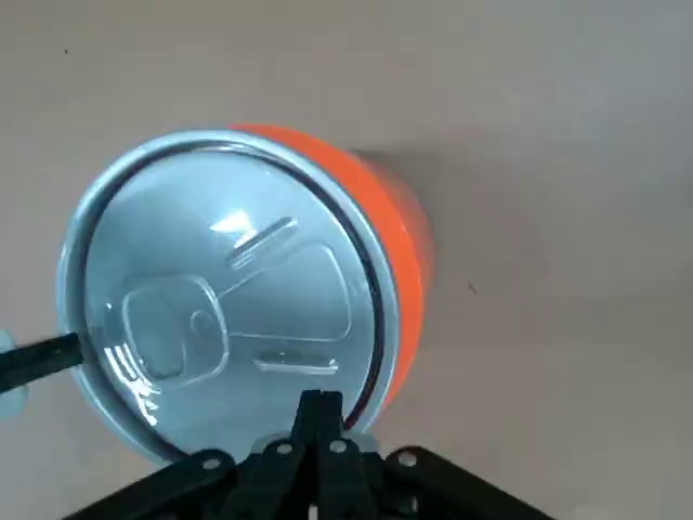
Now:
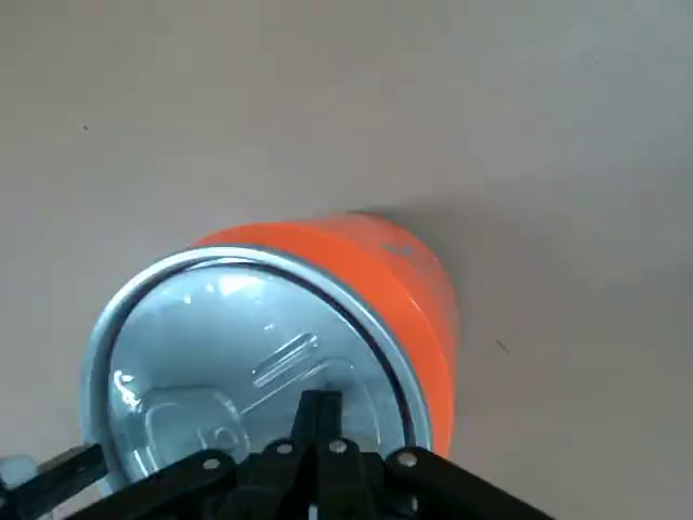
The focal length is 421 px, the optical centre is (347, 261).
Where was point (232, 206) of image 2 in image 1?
hidden
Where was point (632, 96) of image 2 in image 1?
[615, 48]
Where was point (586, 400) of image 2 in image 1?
[551, 343]
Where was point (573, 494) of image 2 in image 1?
[533, 432]
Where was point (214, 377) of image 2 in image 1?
[197, 258]
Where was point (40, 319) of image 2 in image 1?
[15, 252]
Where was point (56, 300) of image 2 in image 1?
[32, 233]
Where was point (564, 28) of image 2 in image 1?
out of view
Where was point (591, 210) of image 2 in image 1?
[569, 159]
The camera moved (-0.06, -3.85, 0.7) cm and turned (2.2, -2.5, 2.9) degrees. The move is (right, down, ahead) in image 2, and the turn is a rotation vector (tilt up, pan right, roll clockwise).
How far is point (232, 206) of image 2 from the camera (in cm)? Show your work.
Match in image 1: hidden, so can't triangulate
Depth: about 39.2 cm
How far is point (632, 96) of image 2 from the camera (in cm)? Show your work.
Match in image 1: (615, 48)
Lens distortion: small
Corrected for the turn = (615, 48) rotated by (-2.2, 2.5, -2.9) degrees = (625, 48)
Parallax in y = 48 - 96 = -48 px
Pixels from centre = 48 - 261 = -213 px
Depth = (focal length * move down - pixels from centre * move ahead) / parallax = (421 * (-3.85) - (-213) * 0.7) / (-48) = (-1620.85 - (-149.1)) / (-48) = -1471.75 / (-48) = 30.7 cm
